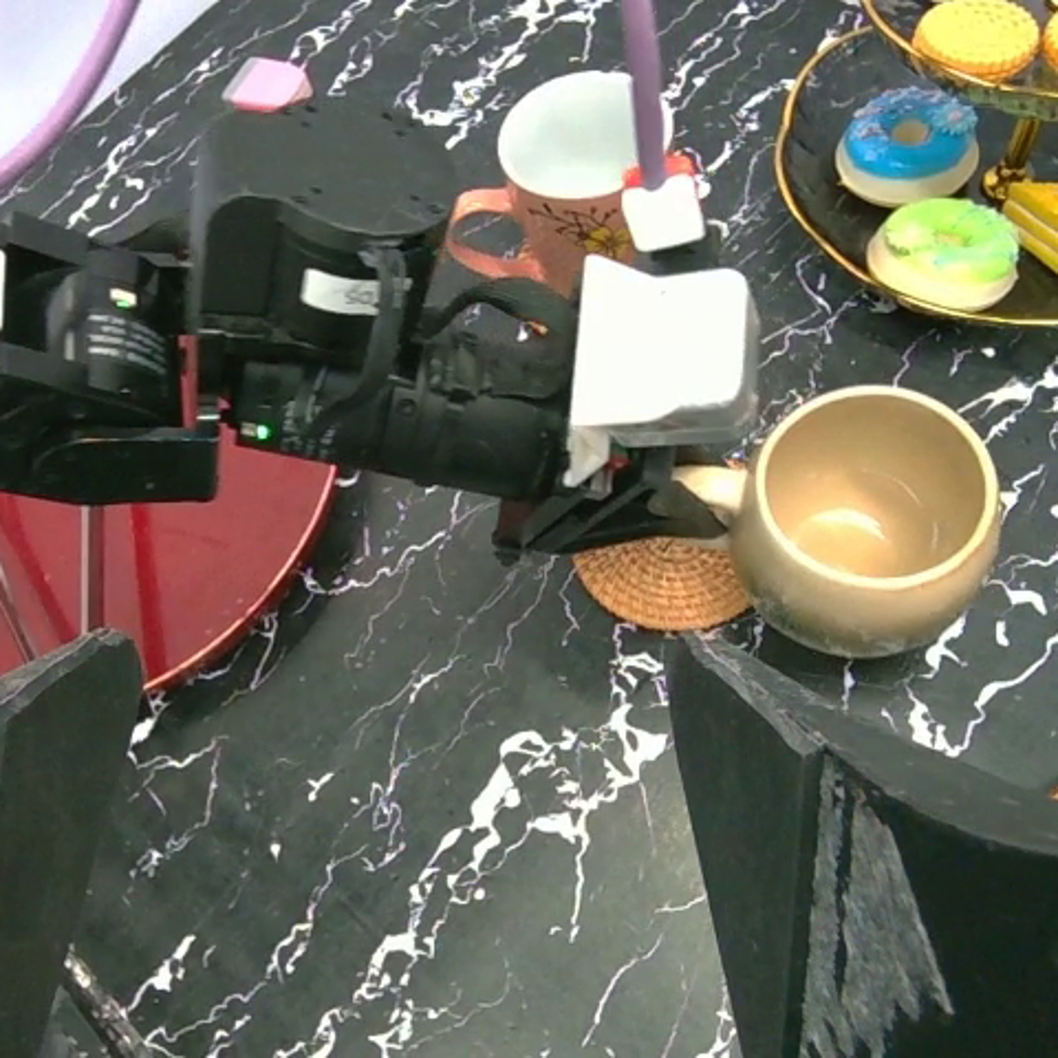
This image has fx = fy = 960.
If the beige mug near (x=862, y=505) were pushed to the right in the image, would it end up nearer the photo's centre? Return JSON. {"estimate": "no"}
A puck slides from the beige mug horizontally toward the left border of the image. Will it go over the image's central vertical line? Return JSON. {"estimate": "yes"}
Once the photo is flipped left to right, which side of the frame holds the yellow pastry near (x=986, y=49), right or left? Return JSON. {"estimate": "left"}
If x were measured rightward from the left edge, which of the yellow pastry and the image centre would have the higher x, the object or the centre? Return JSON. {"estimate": "the object"}
